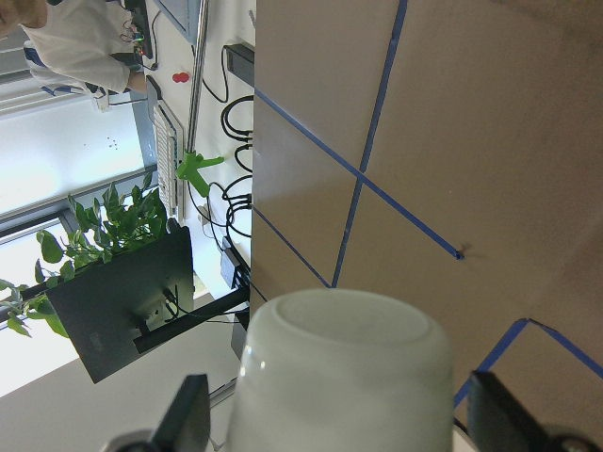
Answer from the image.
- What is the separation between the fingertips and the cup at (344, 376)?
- Something like 36 mm.
